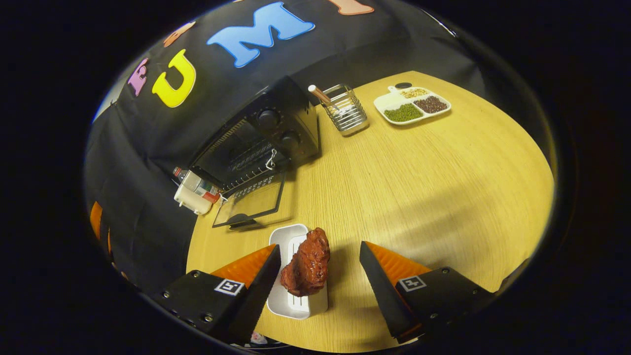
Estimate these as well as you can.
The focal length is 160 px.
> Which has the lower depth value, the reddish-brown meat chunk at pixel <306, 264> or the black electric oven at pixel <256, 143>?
the reddish-brown meat chunk
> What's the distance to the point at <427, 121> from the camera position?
233 mm
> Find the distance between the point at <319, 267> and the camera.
121 mm
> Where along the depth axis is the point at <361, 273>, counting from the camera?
156 mm
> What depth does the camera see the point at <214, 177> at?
359 mm
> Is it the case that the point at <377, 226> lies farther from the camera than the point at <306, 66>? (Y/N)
N
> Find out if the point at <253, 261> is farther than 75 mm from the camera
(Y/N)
Y
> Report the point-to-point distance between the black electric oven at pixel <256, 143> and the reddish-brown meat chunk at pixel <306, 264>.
406 mm
